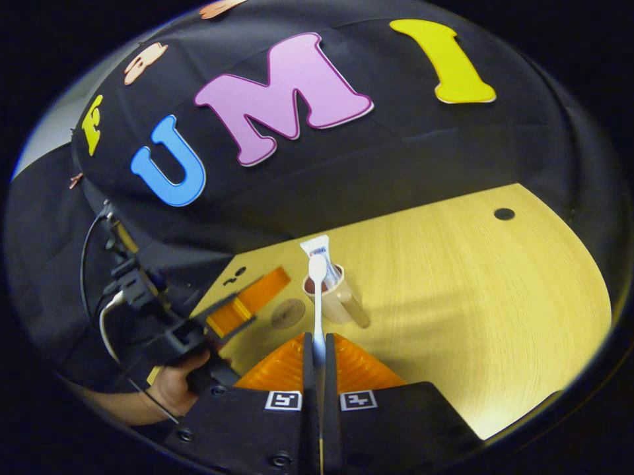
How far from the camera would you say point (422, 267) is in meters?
0.366

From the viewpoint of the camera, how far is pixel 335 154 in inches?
18.16

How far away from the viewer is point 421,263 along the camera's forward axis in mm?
377

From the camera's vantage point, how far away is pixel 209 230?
74.1cm

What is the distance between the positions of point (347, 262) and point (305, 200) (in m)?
0.232

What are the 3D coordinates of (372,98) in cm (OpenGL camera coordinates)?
(11.4, 32.8, -34.0)

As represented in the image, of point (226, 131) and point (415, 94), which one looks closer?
point (415, 94)

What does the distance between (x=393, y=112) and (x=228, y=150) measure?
41.4 centimetres

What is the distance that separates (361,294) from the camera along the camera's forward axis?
0.389 meters

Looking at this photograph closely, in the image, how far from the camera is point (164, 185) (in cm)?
58.6

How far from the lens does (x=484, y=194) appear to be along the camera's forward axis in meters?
0.429

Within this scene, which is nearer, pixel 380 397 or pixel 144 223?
pixel 380 397

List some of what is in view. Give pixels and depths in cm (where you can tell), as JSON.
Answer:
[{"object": "brush", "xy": [317, 297]}, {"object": "desk", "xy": [487, 316], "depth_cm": 21.2}, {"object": "coaster", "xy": [288, 313], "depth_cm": 43.5}]

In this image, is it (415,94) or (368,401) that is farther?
(415,94)

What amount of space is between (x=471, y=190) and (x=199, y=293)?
4.019 ft

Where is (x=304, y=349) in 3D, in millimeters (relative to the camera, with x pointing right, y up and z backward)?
(-7, -78, -113)

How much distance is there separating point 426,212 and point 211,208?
0.667 meters

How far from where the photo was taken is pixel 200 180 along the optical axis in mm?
561
